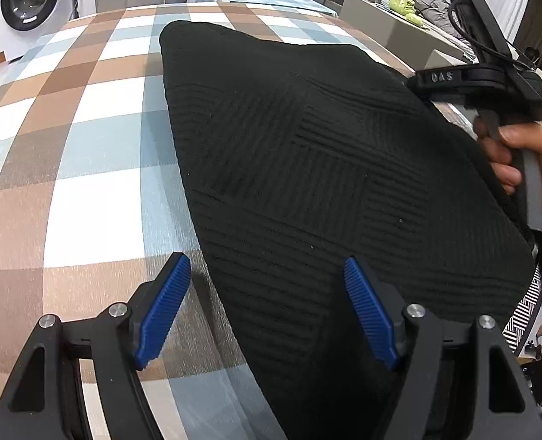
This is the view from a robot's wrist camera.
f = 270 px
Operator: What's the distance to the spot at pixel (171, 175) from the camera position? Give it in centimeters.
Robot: Depth: 17.9 centimeters.
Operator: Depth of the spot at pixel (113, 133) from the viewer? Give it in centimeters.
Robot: Around 18.7 centimeters.
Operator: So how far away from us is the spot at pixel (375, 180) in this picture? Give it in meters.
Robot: That's 0.167 meters.
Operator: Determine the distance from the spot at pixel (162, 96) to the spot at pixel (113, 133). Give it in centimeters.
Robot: Estimated: 6.8 centimeters.
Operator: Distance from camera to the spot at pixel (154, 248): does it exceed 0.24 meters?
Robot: no
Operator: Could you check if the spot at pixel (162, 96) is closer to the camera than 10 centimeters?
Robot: no
